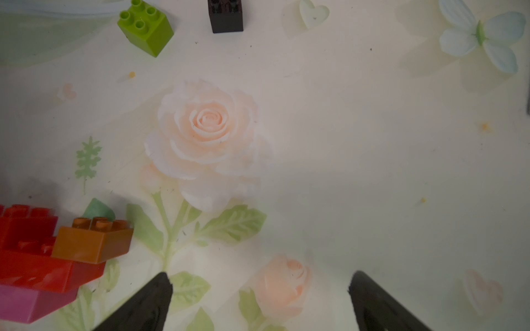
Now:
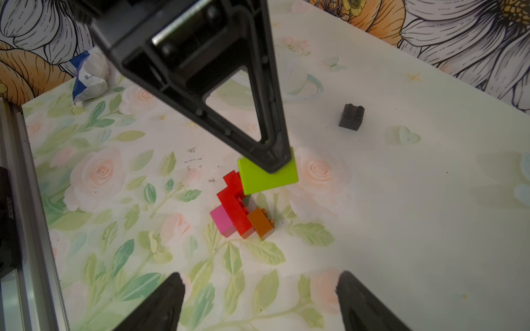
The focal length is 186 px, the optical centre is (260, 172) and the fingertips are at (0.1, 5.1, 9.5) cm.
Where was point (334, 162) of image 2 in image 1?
[227, 97]
